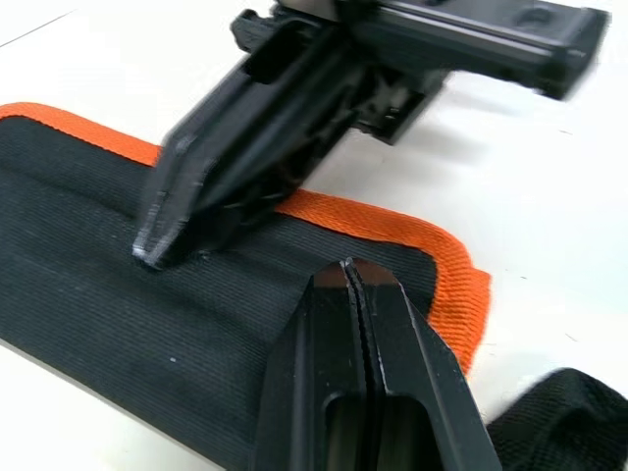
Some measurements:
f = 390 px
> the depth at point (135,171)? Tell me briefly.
About 123 mm.
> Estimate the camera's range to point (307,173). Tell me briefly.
It's roughly 114 mm from the lens.
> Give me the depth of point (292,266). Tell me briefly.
Looks like 105 mm.
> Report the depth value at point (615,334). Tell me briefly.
About 101 mm from the camera.
